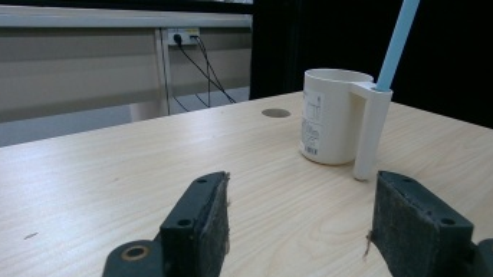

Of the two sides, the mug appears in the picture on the right.
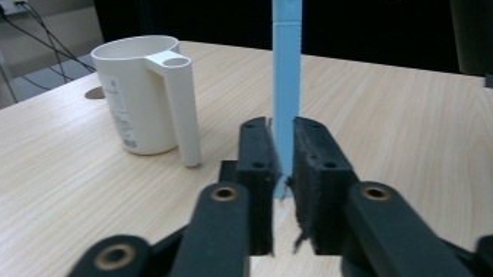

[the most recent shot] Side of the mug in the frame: left.
